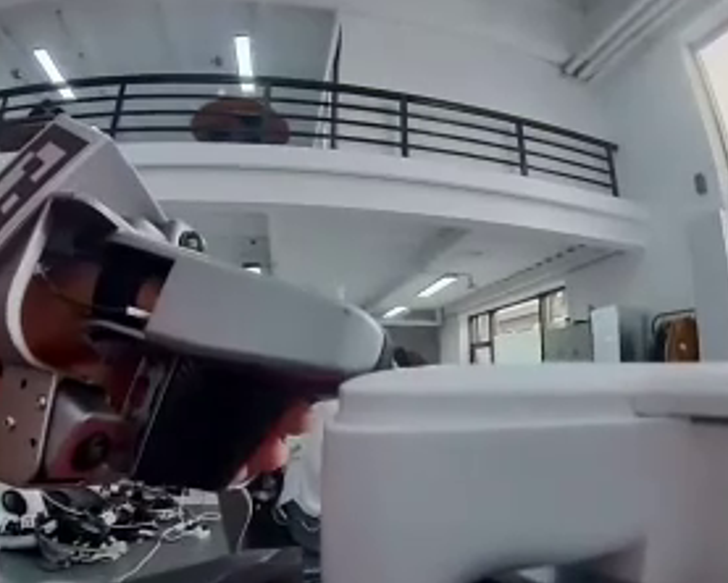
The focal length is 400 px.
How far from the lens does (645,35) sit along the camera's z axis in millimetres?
2938

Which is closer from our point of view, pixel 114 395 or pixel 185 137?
pixel 114 395

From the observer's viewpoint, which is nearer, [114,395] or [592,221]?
[114,395]

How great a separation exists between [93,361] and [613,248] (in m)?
3.910

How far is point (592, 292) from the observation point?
141.63 inches

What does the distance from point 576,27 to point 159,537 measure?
18.536ft

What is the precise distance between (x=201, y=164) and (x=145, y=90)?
42.41 inches

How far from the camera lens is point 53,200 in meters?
0.113

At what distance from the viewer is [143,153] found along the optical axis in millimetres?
2618

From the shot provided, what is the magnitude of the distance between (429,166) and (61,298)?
302.4 centimetres

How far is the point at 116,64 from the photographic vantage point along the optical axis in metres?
3.882

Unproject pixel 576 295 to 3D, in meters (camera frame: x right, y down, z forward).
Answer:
(2.201, -0.004, 3.793)

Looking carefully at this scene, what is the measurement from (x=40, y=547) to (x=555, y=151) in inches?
174.44

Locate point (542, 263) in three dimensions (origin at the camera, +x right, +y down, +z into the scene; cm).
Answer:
(190.8, -33.1, 403.1)

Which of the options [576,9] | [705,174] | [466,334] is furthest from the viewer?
[466,334]

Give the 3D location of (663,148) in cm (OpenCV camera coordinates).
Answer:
(257.9, -134.2, 290.8)

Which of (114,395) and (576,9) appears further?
(576,9)

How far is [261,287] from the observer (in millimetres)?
112

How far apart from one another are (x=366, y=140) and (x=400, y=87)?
60.7cm

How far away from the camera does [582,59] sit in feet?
11.177

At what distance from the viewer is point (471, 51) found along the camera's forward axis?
3401 mm

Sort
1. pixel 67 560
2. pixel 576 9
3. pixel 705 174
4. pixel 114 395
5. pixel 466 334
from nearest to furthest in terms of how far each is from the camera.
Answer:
pixel 114 395 → pixel 67 560 → pixel 705 174 → pixel 576 9 → pixel 466 334

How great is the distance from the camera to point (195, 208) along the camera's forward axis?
283.1cm
